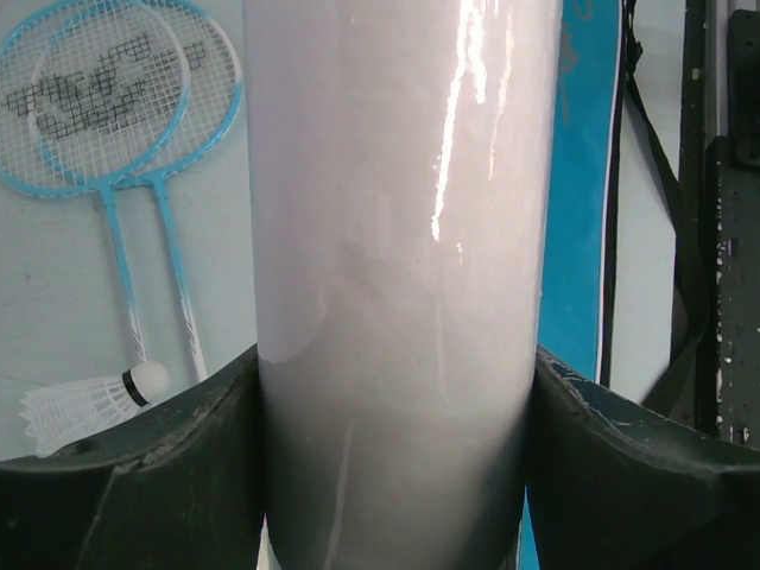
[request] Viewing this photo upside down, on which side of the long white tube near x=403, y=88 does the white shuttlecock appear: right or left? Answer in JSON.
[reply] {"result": "right"}
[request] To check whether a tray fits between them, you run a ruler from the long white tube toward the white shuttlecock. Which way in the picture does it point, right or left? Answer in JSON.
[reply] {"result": "left"}
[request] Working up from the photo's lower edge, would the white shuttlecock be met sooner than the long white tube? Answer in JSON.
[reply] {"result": "yes"}
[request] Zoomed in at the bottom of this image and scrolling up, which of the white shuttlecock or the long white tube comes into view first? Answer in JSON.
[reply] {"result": "the white shuttlecock"}
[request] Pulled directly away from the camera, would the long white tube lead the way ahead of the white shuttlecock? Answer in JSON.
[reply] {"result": "no"}
